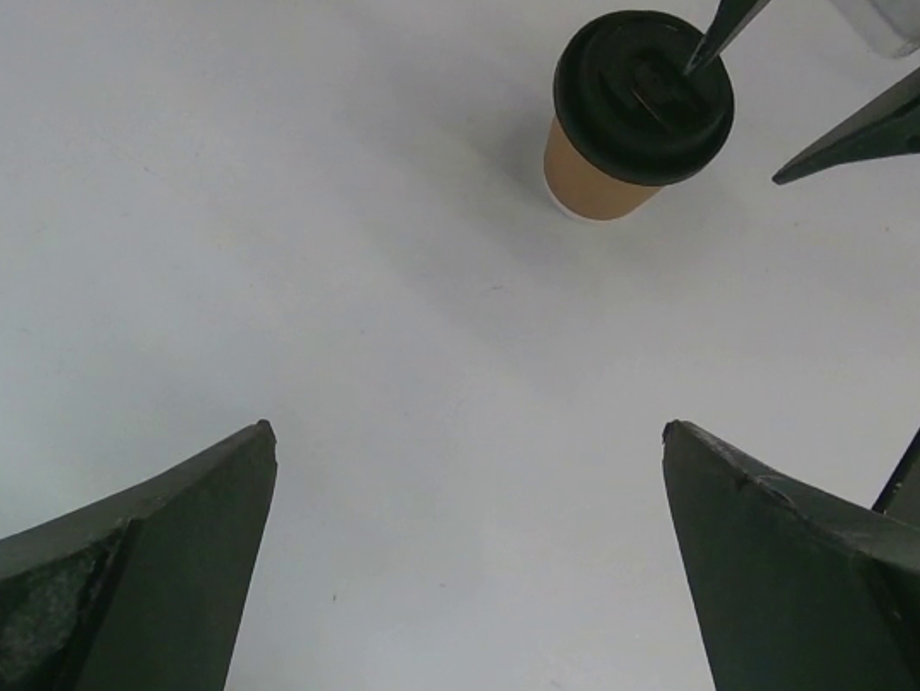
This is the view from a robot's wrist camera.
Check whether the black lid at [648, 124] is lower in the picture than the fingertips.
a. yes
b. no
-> b.
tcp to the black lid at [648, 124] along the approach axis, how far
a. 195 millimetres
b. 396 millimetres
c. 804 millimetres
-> a.
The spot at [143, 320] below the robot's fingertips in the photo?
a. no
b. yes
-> a.
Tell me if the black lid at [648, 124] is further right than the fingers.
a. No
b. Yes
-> b.
